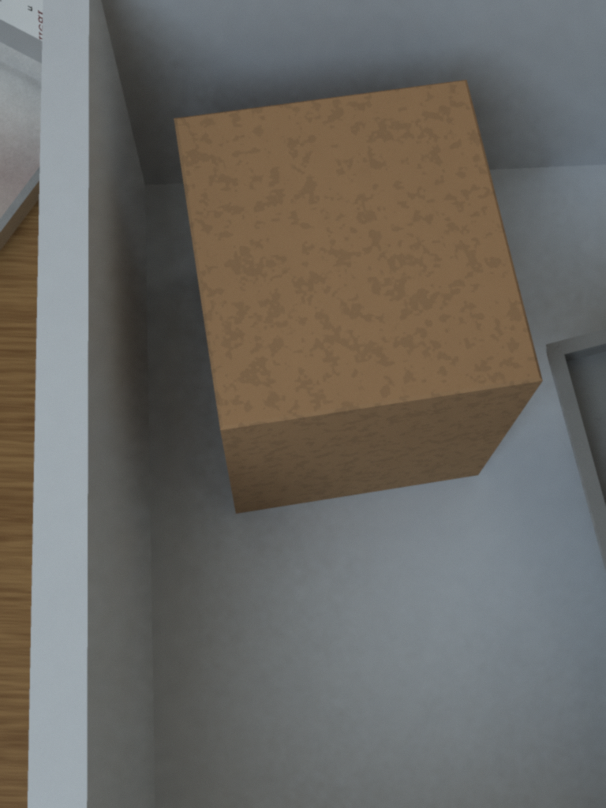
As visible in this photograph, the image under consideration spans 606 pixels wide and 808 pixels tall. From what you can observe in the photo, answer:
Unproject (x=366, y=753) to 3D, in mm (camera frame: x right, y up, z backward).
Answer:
(19, -106, -322)

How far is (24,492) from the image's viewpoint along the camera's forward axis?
349 mm

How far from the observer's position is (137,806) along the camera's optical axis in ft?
0.91

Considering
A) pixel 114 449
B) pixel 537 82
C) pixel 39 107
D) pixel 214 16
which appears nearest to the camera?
pixel 114 449

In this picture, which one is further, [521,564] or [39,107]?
[39,107]

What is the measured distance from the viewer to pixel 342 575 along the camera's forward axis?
13.36 inches

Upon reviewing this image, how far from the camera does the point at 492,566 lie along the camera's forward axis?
1.119 ft

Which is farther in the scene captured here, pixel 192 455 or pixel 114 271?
pixel 192 455

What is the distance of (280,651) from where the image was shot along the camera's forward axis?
331mm

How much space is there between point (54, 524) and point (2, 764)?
13.4cm

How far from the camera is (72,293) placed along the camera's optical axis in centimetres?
24.1

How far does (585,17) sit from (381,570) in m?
0.18

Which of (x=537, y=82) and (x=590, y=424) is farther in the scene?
(x=537, y=82)

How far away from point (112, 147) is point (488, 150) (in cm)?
14.3

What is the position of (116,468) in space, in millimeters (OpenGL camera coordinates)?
(-48, -16, -272)

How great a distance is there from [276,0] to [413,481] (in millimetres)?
151

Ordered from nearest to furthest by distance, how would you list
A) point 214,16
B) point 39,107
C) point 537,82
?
1. point 214,16
2. point 537,82
3. point 39,107

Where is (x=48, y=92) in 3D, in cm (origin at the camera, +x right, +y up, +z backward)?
(-6.2, 7.5, -25.8)

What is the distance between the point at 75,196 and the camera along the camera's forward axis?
249 mm

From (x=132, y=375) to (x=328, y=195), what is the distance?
8.3 cm

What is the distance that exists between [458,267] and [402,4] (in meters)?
0.08

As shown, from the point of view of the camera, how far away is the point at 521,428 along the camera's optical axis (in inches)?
14.02

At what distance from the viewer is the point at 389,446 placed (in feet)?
0.97
